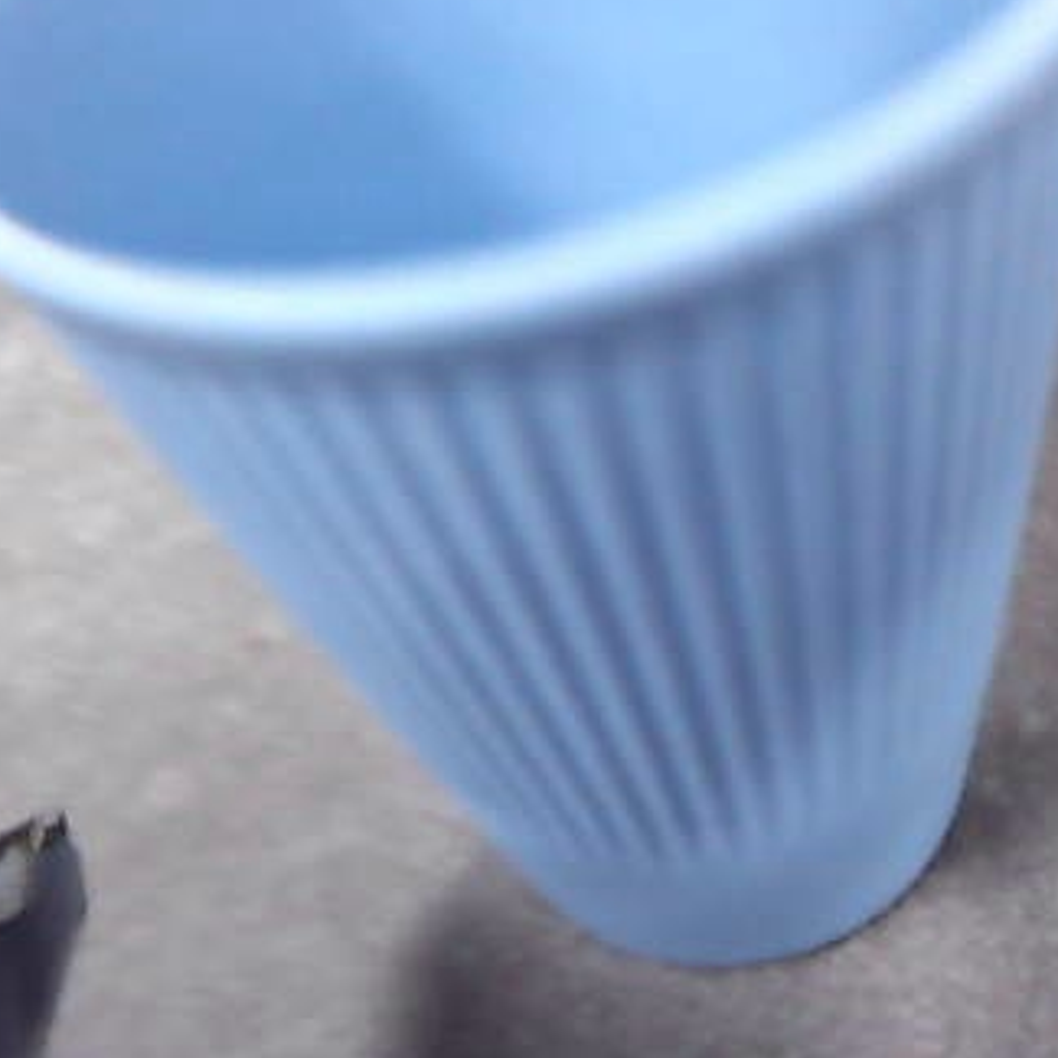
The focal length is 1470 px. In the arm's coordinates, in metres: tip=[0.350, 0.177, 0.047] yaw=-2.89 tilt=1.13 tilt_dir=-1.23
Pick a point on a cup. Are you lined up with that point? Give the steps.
Cup: pixel (612, 442)
Where the gripper would land if lowered straight down: (599, 854)
Gap right in the image ≈ 0.011 m
Gap up in the image ≈ -0.012 m (measured parallel to the ground, though from here the point appears above the landing spot)
Image right, in the arm's axes = (cos(yaw), sin(yaw)) = (cos(-2.89), sin(-2.89)) = (-0.969, -0.249)
Image up, in the arm's axes = (-sin(yaw), cos(yaw)) = (0.249, -0.969)
Move = gap right * image right + gap up * image up = 0.011 * (-0.969, -0.249) + (-0.012) * (0.249, -0.969) = (-0.014, 0.009) m
New position = tip + move = (0.350, 0.177) + (-0.014, 0.009) = (0.336, 0.186) m
Distance to move = sqrt((-0.014)^2 + 0.009^2) = 0.017 m
Lined up (within 0.02 m)? 0.017 < 0.02, so yes
